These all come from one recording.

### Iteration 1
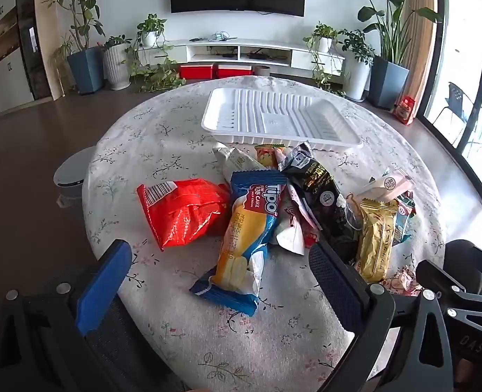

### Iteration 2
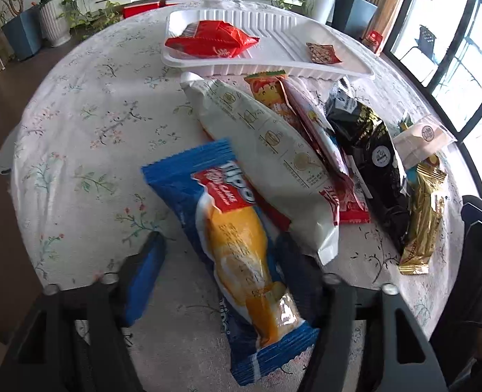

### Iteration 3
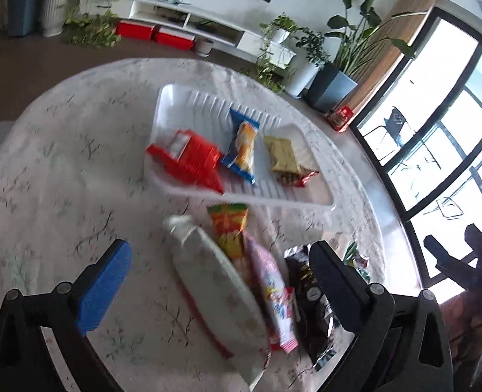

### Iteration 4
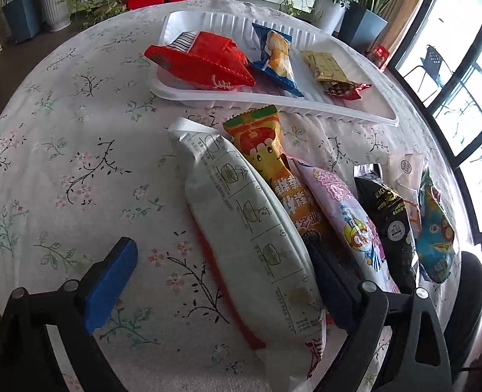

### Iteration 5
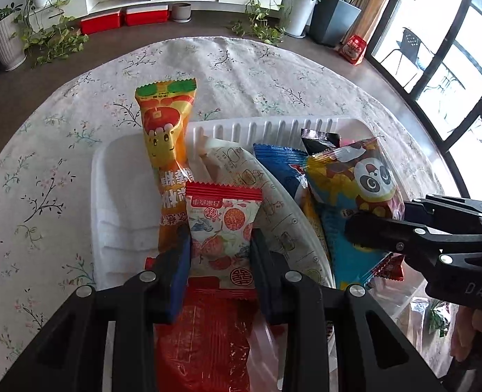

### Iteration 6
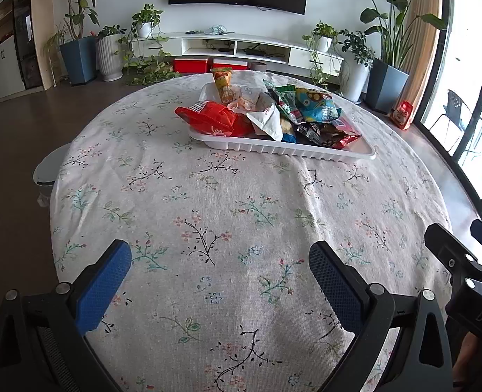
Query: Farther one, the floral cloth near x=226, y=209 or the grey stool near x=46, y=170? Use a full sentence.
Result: Seen from the camera, of the floral cloth near x=226, y=209 and the grey stool near x=46, y=170 the further one is the grey stool.
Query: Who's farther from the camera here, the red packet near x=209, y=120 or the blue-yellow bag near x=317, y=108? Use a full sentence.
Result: As for the red packet near x=209, y=120 and the blue-yellow bag near x=317, y=108, the farther away is the blue-yellow bag.
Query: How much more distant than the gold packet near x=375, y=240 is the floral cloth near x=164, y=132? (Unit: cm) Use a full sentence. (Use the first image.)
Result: The extra depth of the floral cloth near x=164, y=132 over the gold packet near x=375, y=240 is 19.7 cm.
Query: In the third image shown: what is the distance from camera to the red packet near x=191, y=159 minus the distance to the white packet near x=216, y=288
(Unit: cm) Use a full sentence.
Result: The red packet near x=191, y=159 sits deeper in the scene than the white packet near x=216, y=288, by 2.7 cm.
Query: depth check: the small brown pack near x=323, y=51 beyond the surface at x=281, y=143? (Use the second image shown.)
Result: yes
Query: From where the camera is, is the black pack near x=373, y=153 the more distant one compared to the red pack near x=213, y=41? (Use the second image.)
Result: no
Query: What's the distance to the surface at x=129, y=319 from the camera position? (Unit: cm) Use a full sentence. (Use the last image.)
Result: The distance between the lens and the surface at x=129, y=319 is 12.8 cm.
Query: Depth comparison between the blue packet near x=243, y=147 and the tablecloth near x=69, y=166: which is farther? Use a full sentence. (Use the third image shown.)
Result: Of the blue packet near x=243, y=147 and the tablecloth near x=69, y=166, the one farther from the camera is the blue packet.
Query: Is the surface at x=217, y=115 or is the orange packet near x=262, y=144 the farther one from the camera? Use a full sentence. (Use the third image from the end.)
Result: Ranking the surface at x=217, y=115 and the orange packet near x=262, y=144 by depth, the farther comes out as the surface at x=217, y=115.
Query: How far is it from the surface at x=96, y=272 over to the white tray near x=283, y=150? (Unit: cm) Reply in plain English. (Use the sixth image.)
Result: Straight-line distance, the surface at x=96, y=272 to the white tray near x=283, y=150: 25.2 cm.
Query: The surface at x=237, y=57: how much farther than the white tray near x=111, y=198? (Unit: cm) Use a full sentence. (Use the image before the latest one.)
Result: The surface at x=237, y=57 is more remote from the camera than the white tray near x=111, y=198 by 14.4 cm.
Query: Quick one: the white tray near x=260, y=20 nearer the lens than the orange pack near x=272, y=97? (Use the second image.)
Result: no
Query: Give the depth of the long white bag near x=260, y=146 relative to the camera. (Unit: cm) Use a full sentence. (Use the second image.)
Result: The long white bag near x=260, y=146 sits 13.4 cm from the camera.
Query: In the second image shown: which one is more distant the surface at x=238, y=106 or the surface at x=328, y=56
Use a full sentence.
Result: From the camera's viewpoint, the farther of the surface at x=238, y=106 and the surface at x=328, y=56 is the surface at x=328, y=56.
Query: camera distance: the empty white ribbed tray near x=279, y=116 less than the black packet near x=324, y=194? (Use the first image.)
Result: no
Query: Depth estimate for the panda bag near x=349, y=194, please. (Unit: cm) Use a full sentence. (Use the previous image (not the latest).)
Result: From the lens, the panda bag near x=349, y=194 is about 11.5 cm away.
